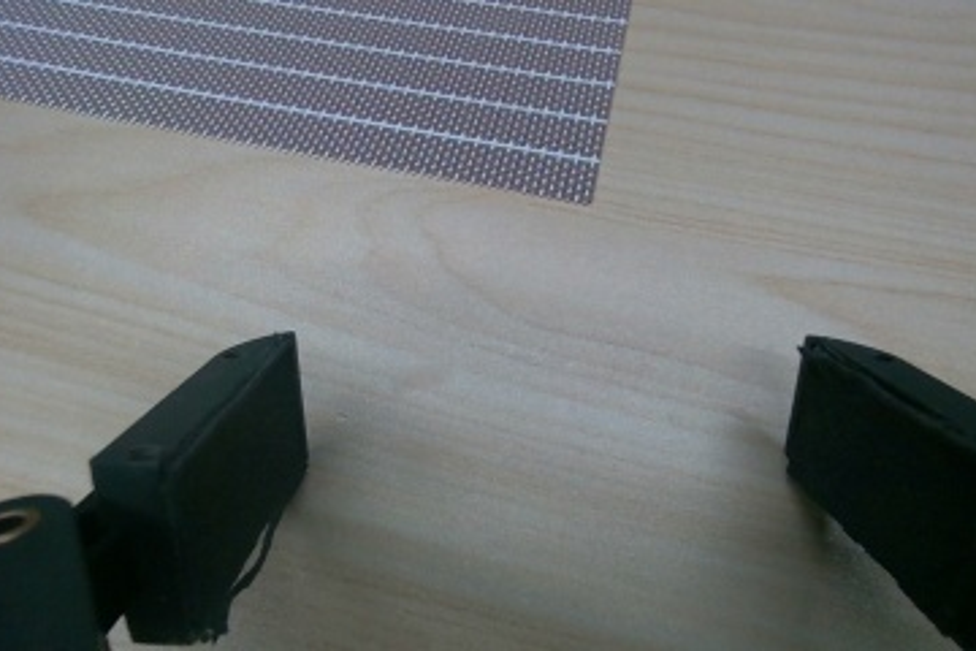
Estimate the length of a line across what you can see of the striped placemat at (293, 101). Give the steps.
Real span ~ 14.1 cm
Edge pixels: (28, 101), (608, 101)
Span in the image = 608 - 28 = 580 px
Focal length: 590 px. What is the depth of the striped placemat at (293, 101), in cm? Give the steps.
Distance from the camera = focal length * real span / span in the image = 590 * 14.1 / 580 = 14.3 cm
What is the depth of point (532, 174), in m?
0.13
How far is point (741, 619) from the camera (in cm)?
8.8
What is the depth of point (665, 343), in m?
0.11
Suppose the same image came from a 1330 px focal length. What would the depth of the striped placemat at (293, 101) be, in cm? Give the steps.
Distance from the camera = focal length * real span / span in the image = 1330 * 14.1 / 580 = 32.3 cm
